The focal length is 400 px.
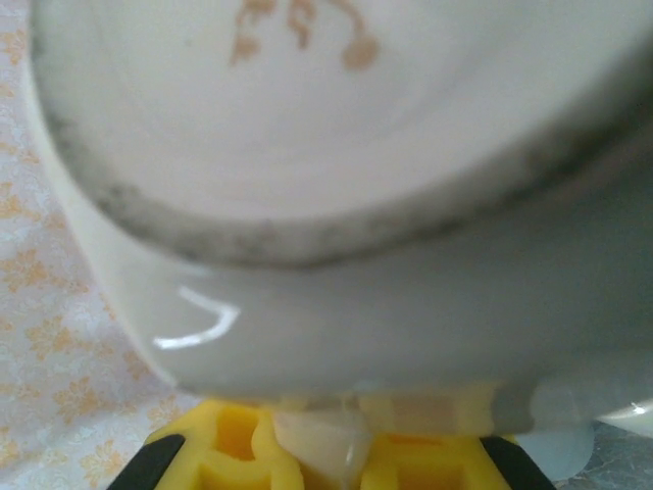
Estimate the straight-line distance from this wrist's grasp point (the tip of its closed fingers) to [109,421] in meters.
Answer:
0.596

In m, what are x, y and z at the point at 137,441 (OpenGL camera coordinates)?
(-0.280, -0.289, -0.571)

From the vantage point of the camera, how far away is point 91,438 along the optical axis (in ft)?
1.767

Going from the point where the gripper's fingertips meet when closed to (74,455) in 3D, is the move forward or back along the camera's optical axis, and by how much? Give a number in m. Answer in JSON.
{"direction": "forward", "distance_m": 0.433}

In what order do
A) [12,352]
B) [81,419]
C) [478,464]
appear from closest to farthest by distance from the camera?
[478,464]
[12,352]
[81,419]

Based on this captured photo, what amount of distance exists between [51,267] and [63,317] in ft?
0.229

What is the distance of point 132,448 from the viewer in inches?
22.29

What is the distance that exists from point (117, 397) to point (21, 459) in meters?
0.117

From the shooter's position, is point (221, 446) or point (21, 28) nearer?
point (221, 446)

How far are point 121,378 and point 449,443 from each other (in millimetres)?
624

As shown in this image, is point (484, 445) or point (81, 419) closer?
point (484, 445)

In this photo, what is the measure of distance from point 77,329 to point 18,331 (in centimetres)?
6.3

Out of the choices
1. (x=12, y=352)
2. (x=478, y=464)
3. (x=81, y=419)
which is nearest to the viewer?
(x=478, y=464)

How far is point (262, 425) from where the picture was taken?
0.219 ft

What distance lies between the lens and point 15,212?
1.701ft

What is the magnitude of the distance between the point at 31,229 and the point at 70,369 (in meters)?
0.195

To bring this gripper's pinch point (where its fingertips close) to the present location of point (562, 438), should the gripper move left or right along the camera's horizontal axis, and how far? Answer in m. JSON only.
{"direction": "right", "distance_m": 0.177}

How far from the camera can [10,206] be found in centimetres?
51.6

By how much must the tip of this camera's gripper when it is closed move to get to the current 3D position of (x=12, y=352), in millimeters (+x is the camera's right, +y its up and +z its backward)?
(-403, -105, -407)

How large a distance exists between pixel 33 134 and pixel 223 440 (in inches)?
25.36

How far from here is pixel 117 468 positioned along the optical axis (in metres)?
0.553

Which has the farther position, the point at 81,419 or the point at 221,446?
the point at 81,419

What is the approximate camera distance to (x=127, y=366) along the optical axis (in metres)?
0.576

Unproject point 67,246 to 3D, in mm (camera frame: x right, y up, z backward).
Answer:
(-366, -7, -550)

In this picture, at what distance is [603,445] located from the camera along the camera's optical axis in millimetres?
301

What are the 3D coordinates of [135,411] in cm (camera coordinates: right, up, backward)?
(-28.4, -24.7, -57.5)

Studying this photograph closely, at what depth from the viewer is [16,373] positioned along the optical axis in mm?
500
